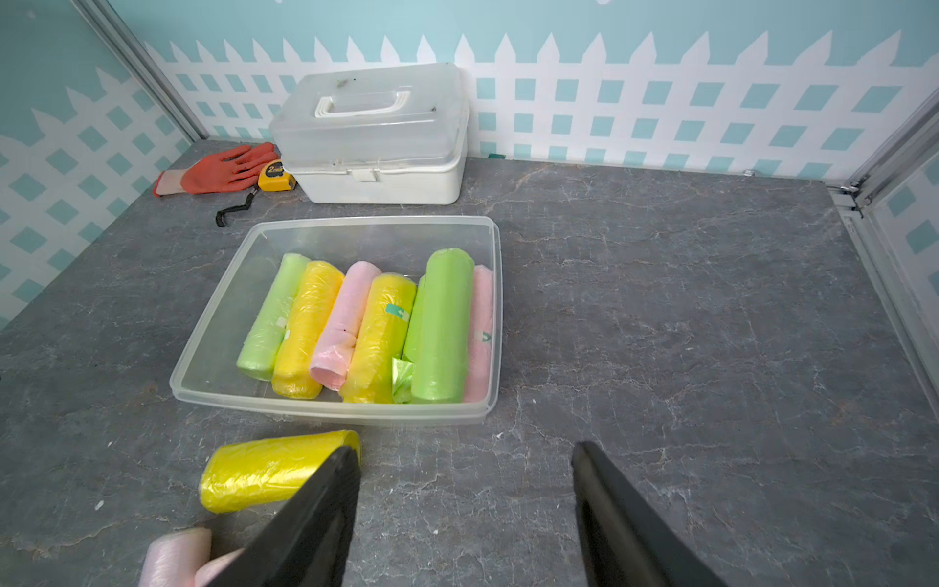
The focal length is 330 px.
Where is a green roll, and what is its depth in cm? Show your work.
Pixel: (265, 335)
Endpoints: (252, 377), (292, 253)
Span in pixels = sqrt((292 - 252)^2 + (377 - 253)^2) = 130 px
Physical span ≈ 14.5 cm
Distance = focal length * physical span / span in pixels = 330 * 14.5 / 130 = 36.8 cm
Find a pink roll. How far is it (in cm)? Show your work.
Pixel: (330, 359)
Endpoints: (323, 385), (364, 261)
Span in pixels = sqrt((364 - 323)^2 + (385 - 261)^2) = 131 px
Physical span ≈ 14.3 cm
Distance = focal length * physical span / span in pixels = 330 * 14.3 / 131 = 36.0 cm
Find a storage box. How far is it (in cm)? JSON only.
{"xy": [396, 241], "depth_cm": 40.6}
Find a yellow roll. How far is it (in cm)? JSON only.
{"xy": [259, 471], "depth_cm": 29.3}
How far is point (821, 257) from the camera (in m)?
0.40
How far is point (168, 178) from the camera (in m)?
0.62
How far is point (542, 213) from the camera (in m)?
0.48
